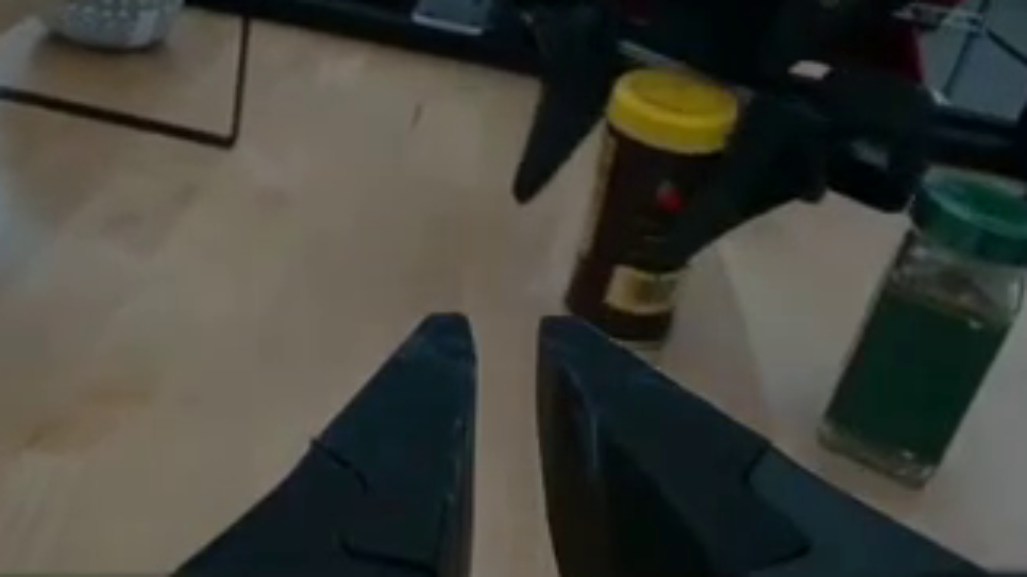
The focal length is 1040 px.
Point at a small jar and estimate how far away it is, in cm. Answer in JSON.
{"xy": [955, 288], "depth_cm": 35.2}
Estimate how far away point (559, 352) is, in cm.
9.7
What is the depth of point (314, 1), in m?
0.714
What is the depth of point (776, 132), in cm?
37.9
